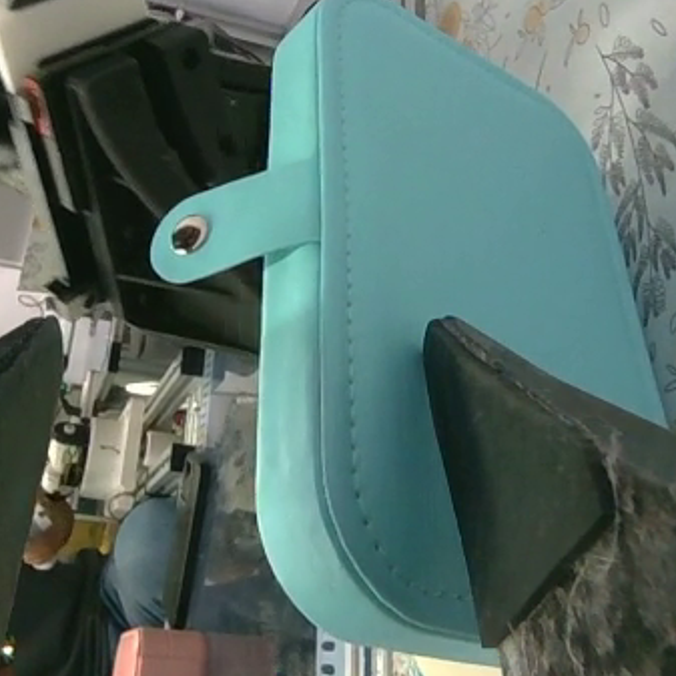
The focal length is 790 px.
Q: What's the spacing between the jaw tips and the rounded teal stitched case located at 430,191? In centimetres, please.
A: 6.5 centimetres
